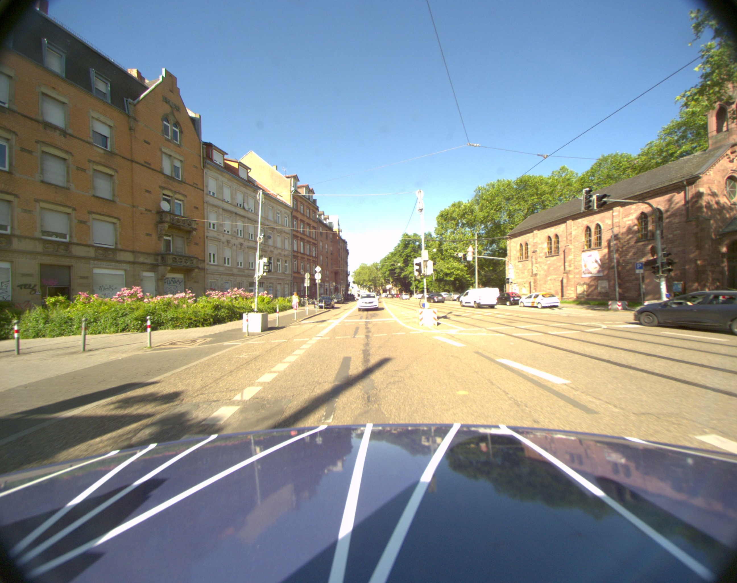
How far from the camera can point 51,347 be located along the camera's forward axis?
867cm

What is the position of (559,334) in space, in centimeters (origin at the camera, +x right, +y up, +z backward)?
(782, -163, -1067)

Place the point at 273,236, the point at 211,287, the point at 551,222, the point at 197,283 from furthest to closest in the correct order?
the point at 273,236 → the point at 551,222 → the point at 211,287 → the point at 197,283

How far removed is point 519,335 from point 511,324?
13.3ft

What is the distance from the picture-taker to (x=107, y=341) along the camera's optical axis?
939cm

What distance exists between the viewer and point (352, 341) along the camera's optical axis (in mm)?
8810

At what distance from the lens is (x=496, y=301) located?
22729 millimetres

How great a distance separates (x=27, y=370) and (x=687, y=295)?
3423 cm

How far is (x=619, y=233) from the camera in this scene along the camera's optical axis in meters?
23.8

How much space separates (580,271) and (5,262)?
145 ft

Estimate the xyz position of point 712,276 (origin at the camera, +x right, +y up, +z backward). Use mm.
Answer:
(25513, 1303, -19296)

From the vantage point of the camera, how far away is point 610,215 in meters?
24.6

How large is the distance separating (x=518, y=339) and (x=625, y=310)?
609 inches

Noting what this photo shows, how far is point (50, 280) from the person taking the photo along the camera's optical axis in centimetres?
1554

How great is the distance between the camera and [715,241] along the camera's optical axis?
761 inches

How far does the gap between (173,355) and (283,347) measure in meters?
2.92

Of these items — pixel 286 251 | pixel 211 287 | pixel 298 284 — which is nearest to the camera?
pixel 211 287

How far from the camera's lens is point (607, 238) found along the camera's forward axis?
982 inches

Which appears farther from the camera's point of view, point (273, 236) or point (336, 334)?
point (273, 236)

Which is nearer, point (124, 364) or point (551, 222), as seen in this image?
point (124, 364)

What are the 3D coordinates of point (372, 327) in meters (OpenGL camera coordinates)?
(0.15, -1.61, -12.75)

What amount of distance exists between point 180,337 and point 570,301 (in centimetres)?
3415

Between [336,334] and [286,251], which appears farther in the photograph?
[286,251]
